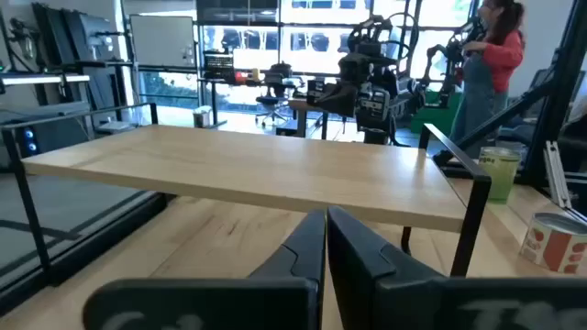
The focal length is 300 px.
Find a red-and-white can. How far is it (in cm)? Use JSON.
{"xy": [555, 243], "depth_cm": 37.1}
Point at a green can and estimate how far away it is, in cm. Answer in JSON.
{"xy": [500, 174], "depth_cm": 54.3}
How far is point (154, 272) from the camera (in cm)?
34.5
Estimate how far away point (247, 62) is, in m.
3.591
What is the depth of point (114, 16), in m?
3.564
